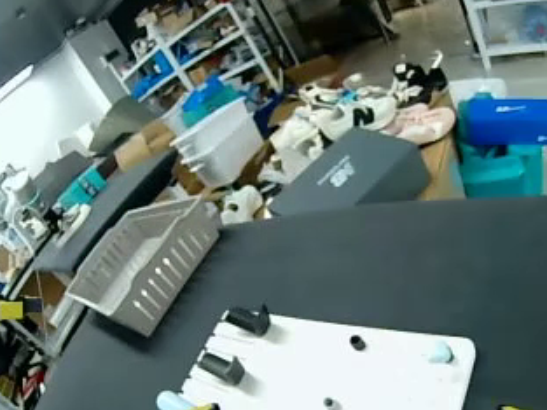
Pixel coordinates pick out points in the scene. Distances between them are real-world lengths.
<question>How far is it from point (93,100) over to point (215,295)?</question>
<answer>Approx. 16.7 feet.</answer>
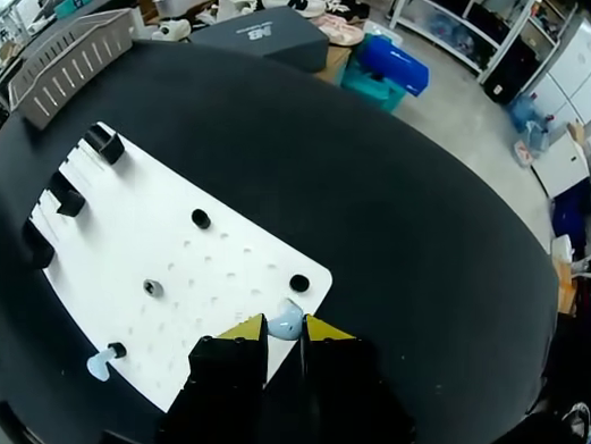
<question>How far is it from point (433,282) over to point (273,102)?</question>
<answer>Approx. 0.7 feet.</answer>
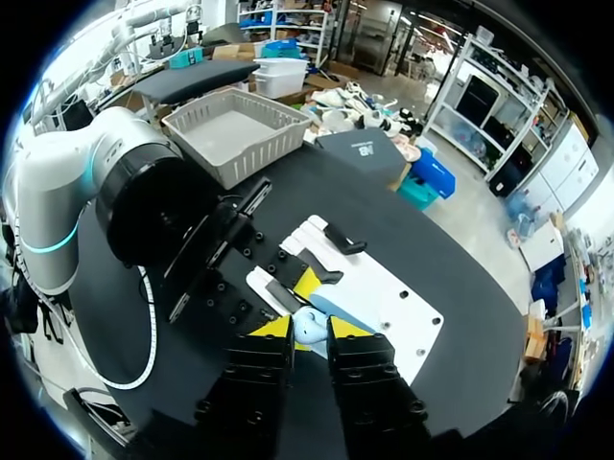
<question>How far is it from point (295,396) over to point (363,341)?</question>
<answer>Approx. 0.7 feet.</answer>
